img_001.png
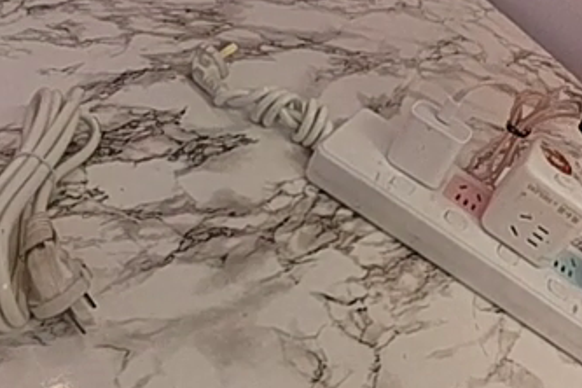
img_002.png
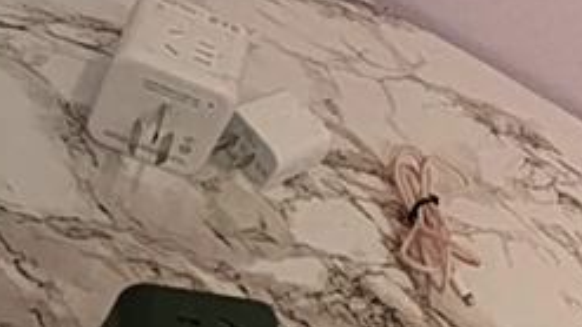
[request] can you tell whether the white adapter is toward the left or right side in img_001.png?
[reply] right
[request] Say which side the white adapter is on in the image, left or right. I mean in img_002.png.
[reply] left
